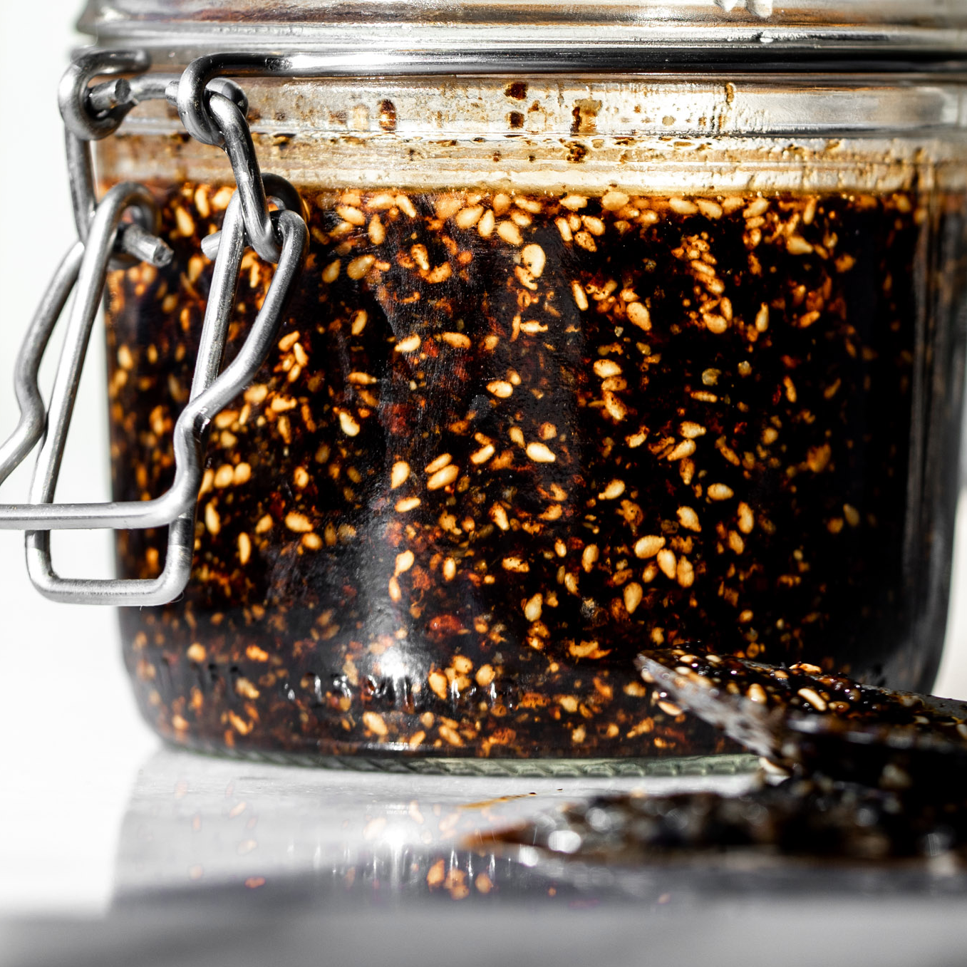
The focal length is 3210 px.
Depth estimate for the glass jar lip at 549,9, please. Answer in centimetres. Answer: Roughly 34.9 centimetres.
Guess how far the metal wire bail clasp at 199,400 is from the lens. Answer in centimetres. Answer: The depth is 33.9 centimetres.
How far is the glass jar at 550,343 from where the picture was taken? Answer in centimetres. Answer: Roughly 34.7 centimetres.
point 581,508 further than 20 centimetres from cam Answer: yes
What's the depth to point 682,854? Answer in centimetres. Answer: Maybe 30.5 centimetres.
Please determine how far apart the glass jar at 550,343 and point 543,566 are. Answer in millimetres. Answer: That's roughly 24 millimetres.
